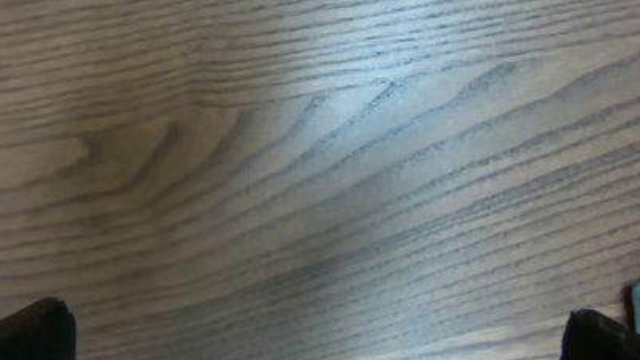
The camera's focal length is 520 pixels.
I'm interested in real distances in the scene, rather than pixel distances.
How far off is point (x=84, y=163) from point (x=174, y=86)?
about 50 millimetres
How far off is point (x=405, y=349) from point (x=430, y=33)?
about 142 millimetres
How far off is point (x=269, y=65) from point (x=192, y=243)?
about 84 millimetres
